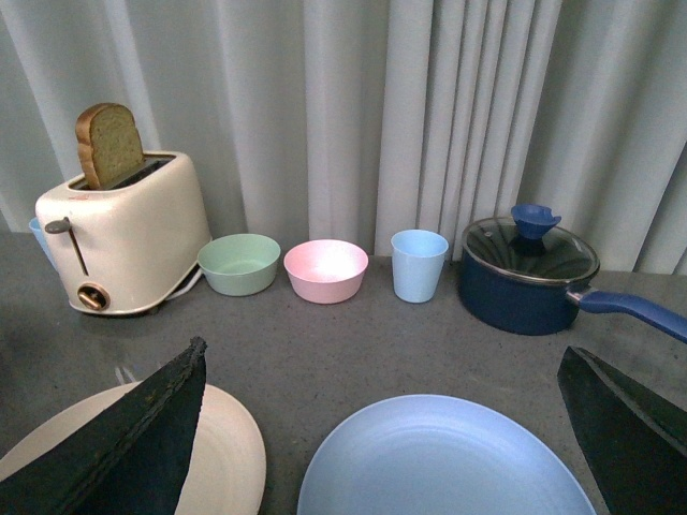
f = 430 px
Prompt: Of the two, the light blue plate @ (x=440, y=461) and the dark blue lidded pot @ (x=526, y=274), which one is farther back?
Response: The dark blue lidded pot

